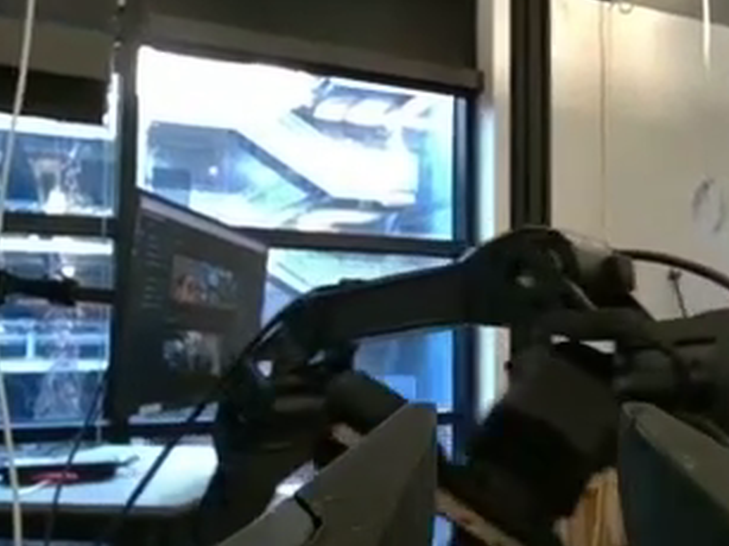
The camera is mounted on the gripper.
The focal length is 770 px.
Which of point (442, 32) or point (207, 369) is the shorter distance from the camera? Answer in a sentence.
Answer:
Of point (207, 369) and point (442, 32), the one nearer the lens is point (207, 369).
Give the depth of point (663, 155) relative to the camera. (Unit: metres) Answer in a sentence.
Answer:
The distance from the camera to point (663, 155) is 3.46 m.
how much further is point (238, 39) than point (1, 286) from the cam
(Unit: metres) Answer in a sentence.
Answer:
Point (238, 39) is farther from the camera than point (1, 286) by 2.12 m.
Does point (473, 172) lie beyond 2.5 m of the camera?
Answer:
yep
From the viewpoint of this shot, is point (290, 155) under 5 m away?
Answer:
yep
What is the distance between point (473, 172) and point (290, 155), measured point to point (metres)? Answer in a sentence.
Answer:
The distance of point (473, 172) from point (290, 155) is about 0.88 m.
